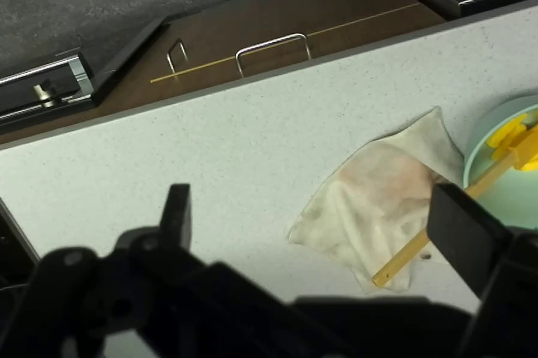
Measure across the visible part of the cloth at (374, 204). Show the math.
Real size ≈ 25.5 cm
Endpoints: (333, 257), (442, 117)
Size in the image = √((442 - 333)² + (257 - 117)²) = 177 px
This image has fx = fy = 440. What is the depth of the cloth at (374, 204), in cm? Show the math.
Distance = focal length · real size / size in the image = 440 · 25.5 / 177 = 63.4 cm
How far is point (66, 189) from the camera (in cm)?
68.2
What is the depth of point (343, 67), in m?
0.535
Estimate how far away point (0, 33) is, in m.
1.616
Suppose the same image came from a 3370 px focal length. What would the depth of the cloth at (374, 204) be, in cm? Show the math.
Distance = focal length · real size / size in the image = 3370 · 25.5 / 177 = 485.5 cm
